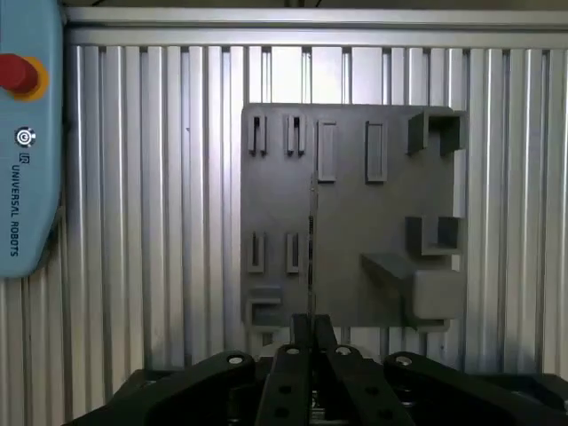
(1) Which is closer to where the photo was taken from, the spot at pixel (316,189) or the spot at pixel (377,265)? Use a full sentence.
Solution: Between the spot at pixel (316,189) and the spot at pixel (377,265), the one that comes first in depth is the spot at pixel (377,265).
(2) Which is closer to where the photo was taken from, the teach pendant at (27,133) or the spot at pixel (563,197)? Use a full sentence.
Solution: Between the teach pendant at (27,133) and the spot at pixel (563,197), the one that comes first in depth is the teach pendant at (27,133).
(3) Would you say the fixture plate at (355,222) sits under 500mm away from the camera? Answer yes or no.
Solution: Yes.
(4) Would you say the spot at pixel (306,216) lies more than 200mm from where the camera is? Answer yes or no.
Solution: Yes.
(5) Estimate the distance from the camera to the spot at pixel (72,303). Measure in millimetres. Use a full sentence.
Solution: Measured from the camera, the spot at pixel (72,303) is 340mm away.
